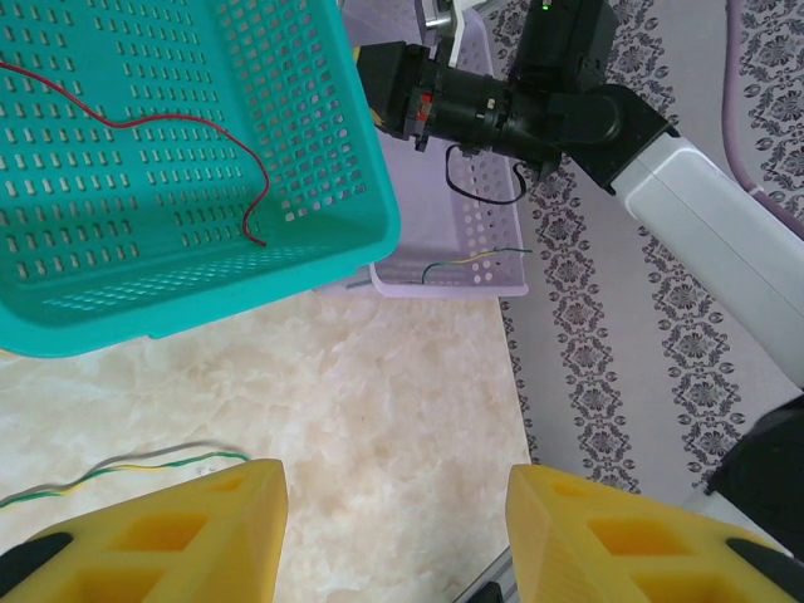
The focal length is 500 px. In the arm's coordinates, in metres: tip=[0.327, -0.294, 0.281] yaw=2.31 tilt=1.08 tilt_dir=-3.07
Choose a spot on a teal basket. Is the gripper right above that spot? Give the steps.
Teal basket: pixel (123, 245)
Spot straight below the gripper: (15, 467)
Error right in the picture ≈ 0.029 m
Error up in the picture ≈ 0.136 m
Picture right, in the arm's axes = (cos(yaw), sin(yaw)) = (cos(2.31), sin(2.31)) = (-0.674, 0.739)
Picture up, in the arm's axes = (-sin(yaw), cos(yaw)) = (-0.739, -0.674)
Move = error right × picture right + error up × picture up = 0.029 × (-0.674, 0.739) + 0.136 × (-0.739, -0.674) = (-0.120, -0.070) m
New position = tip + move = (0.327, -0.294) + (-0.120, -0.070) = (0.207, -0.364) m
Length of the move = √((-0.120)² + (-0.070)²) = 0.139 m
Lined up (within 0.02 m)? 0.139 ≥ 0.02, so no
